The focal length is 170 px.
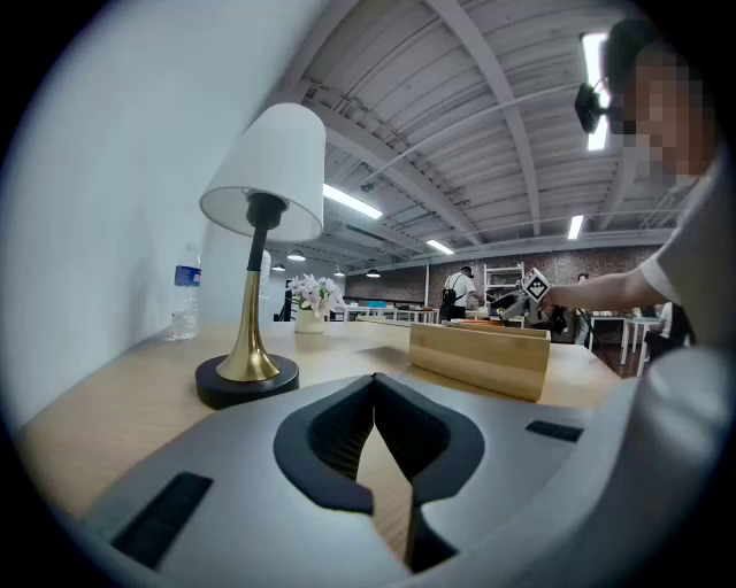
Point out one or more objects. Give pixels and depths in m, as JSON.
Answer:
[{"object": "container", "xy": [476, 357], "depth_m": 0.235}]

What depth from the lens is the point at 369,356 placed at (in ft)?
1.223

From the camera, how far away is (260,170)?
128 millimetres

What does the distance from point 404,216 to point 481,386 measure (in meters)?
3.918

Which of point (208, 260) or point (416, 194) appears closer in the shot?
point (208, 260)

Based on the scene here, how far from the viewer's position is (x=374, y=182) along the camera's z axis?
264.2 centimetres

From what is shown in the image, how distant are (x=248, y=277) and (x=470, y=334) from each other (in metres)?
0.322

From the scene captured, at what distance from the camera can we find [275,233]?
23.7cm

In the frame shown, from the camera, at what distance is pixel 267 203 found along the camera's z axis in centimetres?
17.7

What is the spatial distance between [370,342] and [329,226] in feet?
13.921

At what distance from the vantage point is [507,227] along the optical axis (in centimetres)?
326.6

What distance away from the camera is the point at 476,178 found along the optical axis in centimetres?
221.8

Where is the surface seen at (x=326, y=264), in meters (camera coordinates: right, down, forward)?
(-1.337, -0.802, 5.170)

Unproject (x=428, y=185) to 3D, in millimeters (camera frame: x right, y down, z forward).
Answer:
(929, -1682, 2438)

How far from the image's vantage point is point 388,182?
2617mm

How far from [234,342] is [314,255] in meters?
4.970

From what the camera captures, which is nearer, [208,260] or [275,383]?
[275,383]

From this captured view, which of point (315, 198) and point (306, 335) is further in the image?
point (306, 335)
